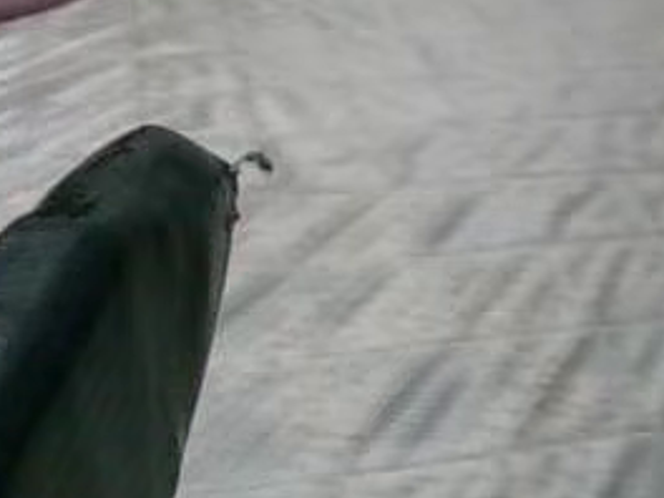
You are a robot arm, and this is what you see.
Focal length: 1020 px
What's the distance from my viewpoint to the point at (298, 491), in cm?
61.1 cm
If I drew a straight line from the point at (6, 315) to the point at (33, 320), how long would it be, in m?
0.002 m
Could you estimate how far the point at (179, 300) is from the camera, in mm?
89 mm
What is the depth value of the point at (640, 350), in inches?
27.4 in
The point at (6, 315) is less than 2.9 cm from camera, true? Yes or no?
no
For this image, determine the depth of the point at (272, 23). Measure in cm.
112.9 cm
